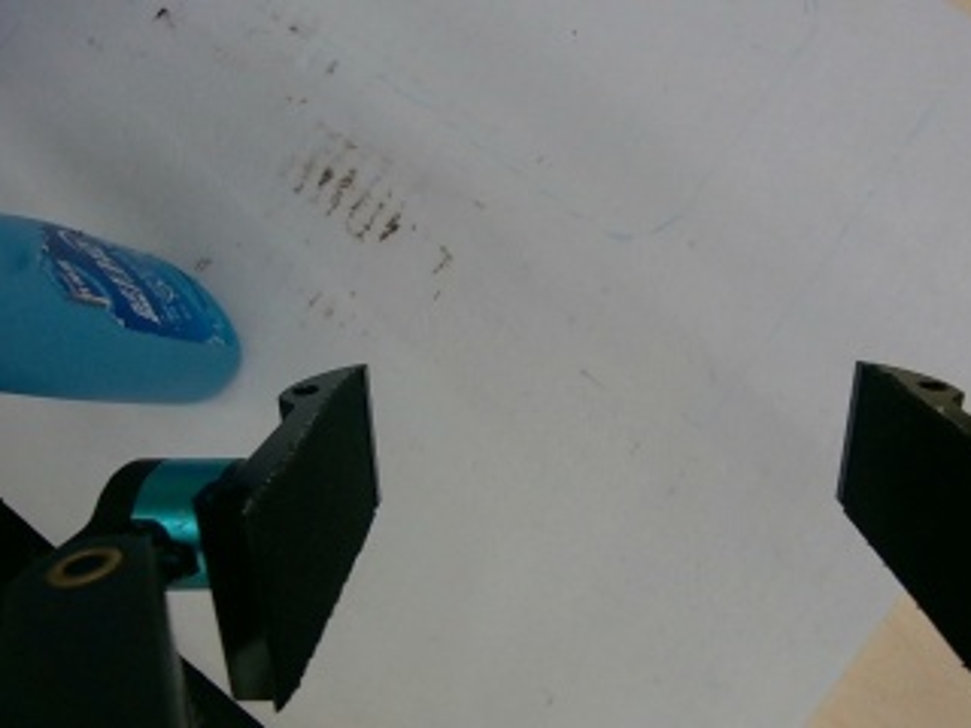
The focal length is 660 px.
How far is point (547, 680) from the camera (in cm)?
32.5
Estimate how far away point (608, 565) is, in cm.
32.7
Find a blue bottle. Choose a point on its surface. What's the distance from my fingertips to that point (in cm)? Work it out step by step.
Where the fingertips would meet: at (591, 401), depth ≈ 11.2 cm
Blue bottle: at (40, 310), depth ≈ 22.0 cm
Ahead = object depth − fingertip depth = 22.0 − 11.2 = 10.8 cm
Right of the fingertips ≈ -17.6 cm
Down from the fingertips ≈ -2.4 cm
Total distance = √(ahead² + right² + down²) = √(10.8² + (-17.6)² + (-2.4)²) = 20.8 cm
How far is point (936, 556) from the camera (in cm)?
8.5
